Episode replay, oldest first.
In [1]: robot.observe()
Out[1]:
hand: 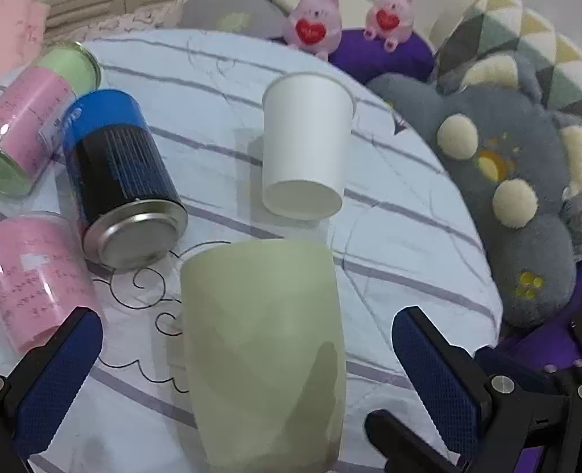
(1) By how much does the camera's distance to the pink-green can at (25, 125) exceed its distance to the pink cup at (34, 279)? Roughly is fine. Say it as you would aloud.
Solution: Forty-eight millimetres.
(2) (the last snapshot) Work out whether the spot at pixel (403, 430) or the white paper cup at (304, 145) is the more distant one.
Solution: The white paper cup at (304, 145).
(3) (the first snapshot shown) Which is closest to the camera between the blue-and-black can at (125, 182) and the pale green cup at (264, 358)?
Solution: The pale green cup.
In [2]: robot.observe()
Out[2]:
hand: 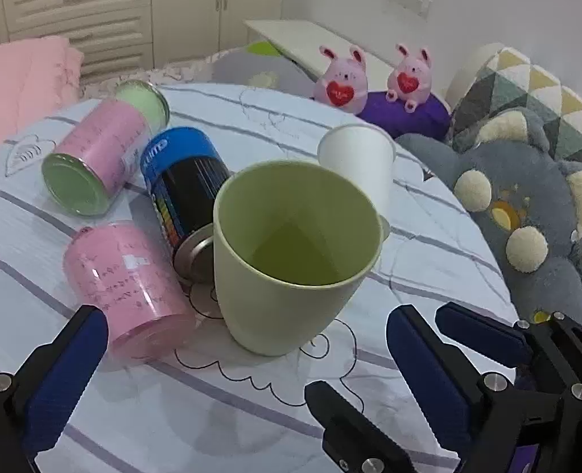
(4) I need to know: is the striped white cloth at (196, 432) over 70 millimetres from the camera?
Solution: Yes.
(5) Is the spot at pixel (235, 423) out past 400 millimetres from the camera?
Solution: No.
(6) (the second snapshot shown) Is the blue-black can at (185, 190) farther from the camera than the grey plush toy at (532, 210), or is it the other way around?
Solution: The grey plush toy.
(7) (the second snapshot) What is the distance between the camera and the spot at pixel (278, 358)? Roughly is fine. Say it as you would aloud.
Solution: Two hundred thirteen millimetres.
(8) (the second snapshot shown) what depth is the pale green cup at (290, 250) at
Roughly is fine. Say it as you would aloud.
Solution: Two hundred thirteen millimetres.
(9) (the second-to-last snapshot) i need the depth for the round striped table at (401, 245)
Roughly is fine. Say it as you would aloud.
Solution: Two hundred fifty millimetres.
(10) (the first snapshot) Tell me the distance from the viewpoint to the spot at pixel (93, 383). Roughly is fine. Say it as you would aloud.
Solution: One hundred sixty-two millimetres.
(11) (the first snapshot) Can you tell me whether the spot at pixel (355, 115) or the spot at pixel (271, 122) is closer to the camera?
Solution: The spot at pixel (271, 122).
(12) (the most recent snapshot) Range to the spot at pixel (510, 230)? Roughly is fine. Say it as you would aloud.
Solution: Six hundred thirty-six millimetres.
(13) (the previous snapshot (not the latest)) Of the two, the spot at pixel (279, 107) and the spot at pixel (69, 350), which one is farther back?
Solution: The spot at pixel (279, 107).
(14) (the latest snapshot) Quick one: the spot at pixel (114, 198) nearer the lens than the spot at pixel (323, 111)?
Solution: Yes.
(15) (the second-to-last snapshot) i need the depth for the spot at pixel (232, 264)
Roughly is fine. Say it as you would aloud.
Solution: One hundred thirty-five millimetres.
